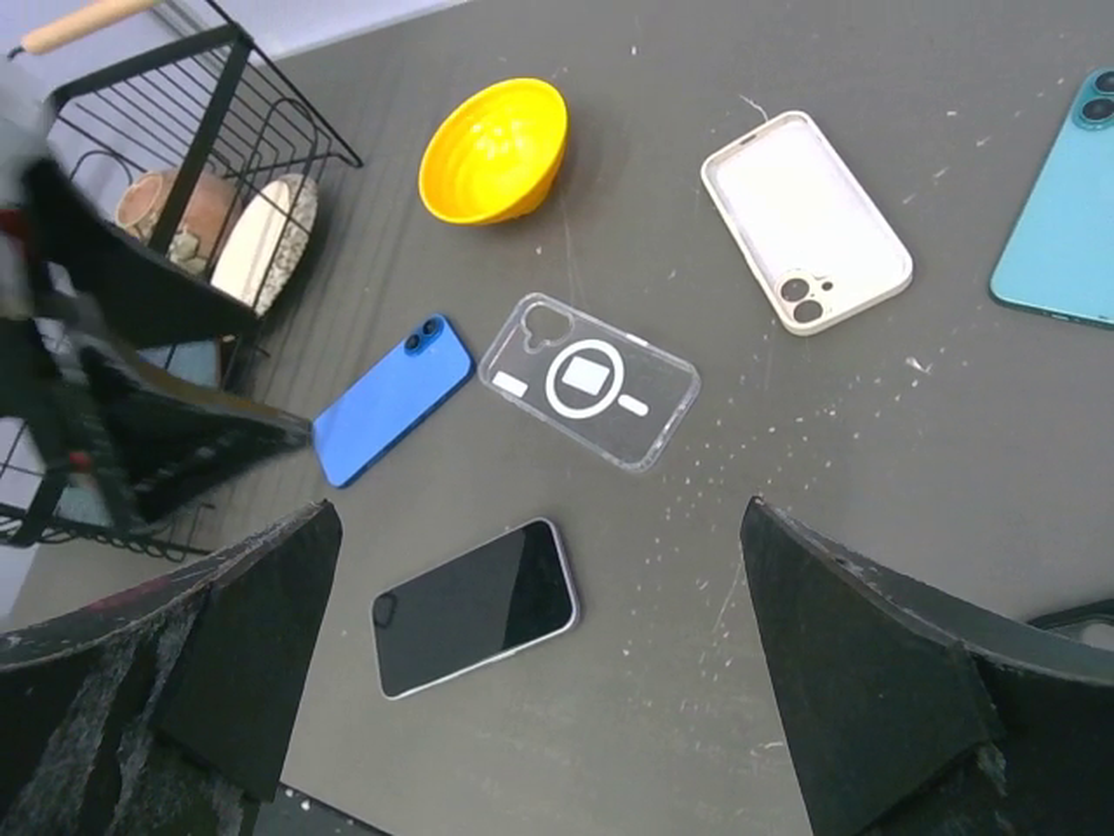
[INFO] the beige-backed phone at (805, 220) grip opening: 3.0 inches
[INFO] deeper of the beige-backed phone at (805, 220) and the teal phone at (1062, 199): the beige-backed phone
